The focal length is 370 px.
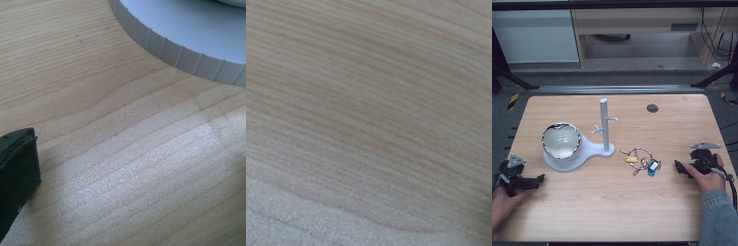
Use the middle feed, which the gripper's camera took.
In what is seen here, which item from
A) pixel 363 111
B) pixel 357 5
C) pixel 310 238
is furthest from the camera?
pixel 357 5

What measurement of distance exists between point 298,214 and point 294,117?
0.031 metres

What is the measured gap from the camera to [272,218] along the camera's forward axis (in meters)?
0.097

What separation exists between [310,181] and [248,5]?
2.91 inches

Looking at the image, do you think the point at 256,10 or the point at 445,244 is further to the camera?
the point at 256,10

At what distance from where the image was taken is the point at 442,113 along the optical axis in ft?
0.403

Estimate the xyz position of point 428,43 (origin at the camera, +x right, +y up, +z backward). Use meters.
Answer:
(0.020, 0.028, -0.138)

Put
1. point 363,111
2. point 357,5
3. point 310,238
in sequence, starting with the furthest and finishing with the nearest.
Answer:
1. point 357,5
2. point 363,111
3. point 310,238

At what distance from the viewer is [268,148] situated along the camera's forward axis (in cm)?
10.7

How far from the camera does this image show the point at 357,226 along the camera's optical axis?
10.0 cm

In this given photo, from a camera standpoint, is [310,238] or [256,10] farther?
[256,10]

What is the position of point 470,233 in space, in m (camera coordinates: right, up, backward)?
(0.027, -0.031, -0.105)

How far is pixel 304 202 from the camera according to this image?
0.330ft

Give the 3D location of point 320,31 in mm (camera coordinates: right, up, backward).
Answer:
(-18, 33, -133)

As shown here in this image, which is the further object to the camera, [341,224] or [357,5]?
[357,5]

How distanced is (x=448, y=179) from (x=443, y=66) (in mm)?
42

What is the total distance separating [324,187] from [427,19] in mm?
77

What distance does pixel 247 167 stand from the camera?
10.3 centimetres

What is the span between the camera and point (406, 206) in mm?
105

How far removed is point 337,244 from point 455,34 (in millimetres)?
87

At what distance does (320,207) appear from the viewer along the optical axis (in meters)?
0.101

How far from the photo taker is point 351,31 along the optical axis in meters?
0.135
